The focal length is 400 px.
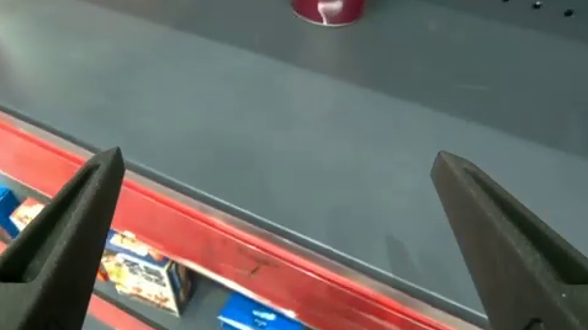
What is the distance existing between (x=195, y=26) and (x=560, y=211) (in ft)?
1.007

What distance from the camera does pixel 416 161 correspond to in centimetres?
29.3

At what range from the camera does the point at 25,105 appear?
269 mm

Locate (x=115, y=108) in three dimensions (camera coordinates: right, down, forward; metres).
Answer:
(-0.128, -0.040, 0.278)

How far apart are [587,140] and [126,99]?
13.54 inches

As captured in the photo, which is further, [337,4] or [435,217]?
[337,4]

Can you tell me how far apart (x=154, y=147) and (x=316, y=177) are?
11.0cm

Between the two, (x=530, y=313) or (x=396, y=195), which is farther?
(x=396, y=195)

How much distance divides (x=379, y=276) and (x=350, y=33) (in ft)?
0.750

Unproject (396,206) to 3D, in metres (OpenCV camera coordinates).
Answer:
(0.064, 0.027, 0.267)

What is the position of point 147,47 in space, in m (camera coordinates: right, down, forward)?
(-0.120, -0.096, 0.323)

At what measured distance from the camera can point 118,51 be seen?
315 millimetres

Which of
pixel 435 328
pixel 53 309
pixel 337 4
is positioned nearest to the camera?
pixel 53 309

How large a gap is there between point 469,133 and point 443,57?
0.295ft

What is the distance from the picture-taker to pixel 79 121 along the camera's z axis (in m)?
0.267

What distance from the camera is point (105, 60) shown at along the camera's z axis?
0.306 meters

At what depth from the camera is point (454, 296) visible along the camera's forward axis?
23.4cm

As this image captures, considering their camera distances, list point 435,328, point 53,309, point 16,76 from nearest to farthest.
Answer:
point 53,309, point 435,328, point 16,76

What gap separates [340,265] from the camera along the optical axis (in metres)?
0.236

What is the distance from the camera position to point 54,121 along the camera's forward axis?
0.264 metres

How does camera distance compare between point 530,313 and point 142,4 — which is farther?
point 142,4

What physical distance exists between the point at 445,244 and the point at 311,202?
0.276 feet

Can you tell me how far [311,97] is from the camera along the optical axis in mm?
318
